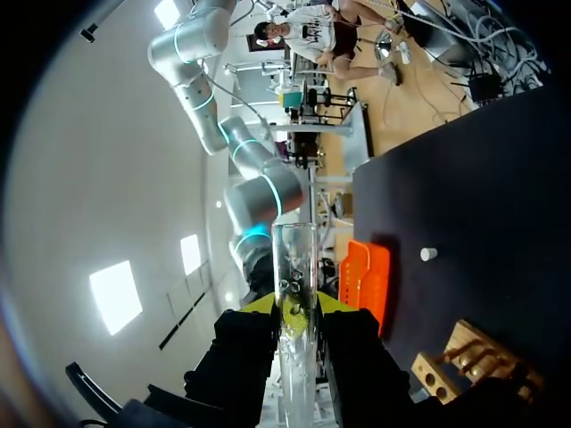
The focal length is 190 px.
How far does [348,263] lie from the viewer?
542mm

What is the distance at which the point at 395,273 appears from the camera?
15.50 inches

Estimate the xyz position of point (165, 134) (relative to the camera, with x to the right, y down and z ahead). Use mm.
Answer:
(-1847, -1273, 2011)

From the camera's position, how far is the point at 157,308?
5.600ft

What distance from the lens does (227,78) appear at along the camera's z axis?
13.527 ft

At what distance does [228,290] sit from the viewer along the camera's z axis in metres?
4.53

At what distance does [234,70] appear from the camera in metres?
3.29

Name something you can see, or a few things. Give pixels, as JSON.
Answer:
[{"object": "clear glass test tube", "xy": [294, 268]}]

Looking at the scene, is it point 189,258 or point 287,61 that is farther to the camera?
point 287,61

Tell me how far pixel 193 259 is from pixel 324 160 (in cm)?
339.8

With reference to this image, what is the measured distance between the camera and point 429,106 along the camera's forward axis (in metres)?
0.89

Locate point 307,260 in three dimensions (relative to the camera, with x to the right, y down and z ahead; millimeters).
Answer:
(6, 19, 94)

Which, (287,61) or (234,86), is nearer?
(287,61)

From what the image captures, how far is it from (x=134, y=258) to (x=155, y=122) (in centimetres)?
172.3

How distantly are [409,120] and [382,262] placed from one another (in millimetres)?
1397

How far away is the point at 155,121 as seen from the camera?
1.71 meters

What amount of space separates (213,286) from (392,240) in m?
4.02

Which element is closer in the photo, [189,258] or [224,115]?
[189,258]
